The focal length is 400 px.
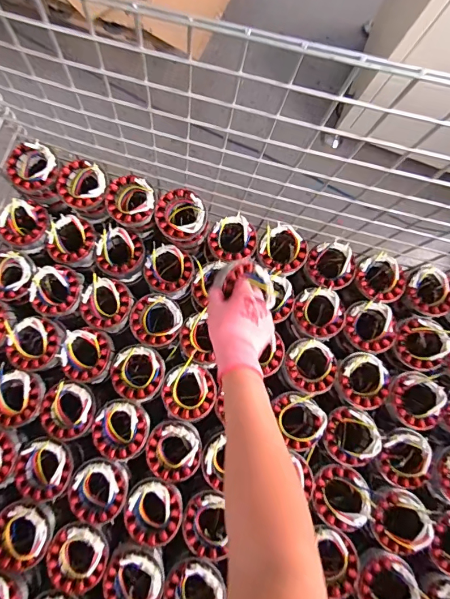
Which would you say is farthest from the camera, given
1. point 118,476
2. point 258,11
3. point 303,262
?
point 258,11

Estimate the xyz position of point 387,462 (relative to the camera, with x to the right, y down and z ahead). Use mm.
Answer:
(253, 250, 717)

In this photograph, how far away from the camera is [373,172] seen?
1.649ft

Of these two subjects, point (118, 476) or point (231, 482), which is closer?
point (231, 482)

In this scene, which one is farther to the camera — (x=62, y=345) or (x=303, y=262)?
(x=303, y=262)

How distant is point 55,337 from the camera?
658mm

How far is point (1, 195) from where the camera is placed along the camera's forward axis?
634 mm

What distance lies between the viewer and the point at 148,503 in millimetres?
699

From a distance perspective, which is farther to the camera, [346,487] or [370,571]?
[346,487]

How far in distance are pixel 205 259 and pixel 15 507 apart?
19.40 inches

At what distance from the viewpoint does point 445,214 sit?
566 mm

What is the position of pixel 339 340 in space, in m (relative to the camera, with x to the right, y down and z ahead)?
(0.200, 0.066, 0.765)

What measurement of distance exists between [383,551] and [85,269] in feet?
2.14

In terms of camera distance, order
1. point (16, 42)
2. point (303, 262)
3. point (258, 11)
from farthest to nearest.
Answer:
point (258, 11) > point (303, 262) > point (16, 42)

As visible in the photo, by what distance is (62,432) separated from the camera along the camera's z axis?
64.2 centimetres

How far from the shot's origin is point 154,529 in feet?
2.15

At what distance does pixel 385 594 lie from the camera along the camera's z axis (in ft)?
2.43

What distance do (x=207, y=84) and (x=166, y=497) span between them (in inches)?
45.23

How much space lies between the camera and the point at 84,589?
62.6cm

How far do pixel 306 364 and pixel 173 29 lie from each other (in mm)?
930

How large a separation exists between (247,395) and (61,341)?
37.8cm

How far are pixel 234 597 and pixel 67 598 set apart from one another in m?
0.41

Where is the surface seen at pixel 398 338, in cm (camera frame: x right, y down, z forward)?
(29.1, 5.8, 74.1)
